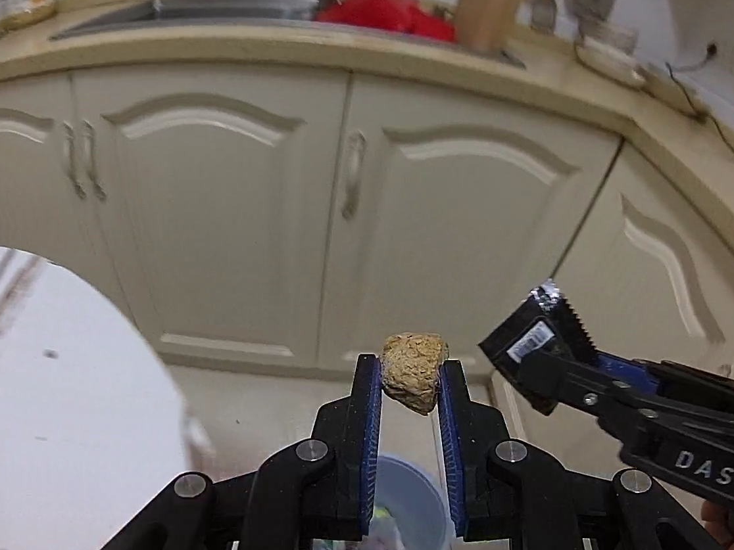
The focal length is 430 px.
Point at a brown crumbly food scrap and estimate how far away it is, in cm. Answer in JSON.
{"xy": [414, 378], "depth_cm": 12.6}
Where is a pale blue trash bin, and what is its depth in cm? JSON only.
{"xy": [399, 539], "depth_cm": 74.2}
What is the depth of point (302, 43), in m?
0.484
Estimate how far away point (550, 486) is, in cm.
6.7
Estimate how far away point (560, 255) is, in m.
0.810
